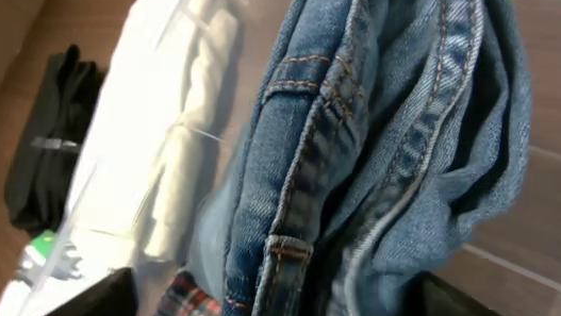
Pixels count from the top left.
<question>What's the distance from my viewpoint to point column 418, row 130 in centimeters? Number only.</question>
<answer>8.5</answer>
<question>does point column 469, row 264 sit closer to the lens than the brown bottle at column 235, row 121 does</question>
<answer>No brown bottle in view</answer>
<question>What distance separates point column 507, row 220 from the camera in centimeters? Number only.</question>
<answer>21.3</answer>
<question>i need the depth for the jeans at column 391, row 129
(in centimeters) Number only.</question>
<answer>8.8</answer>
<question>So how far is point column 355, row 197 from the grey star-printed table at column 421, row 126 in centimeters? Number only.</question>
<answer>Not visible</answer>
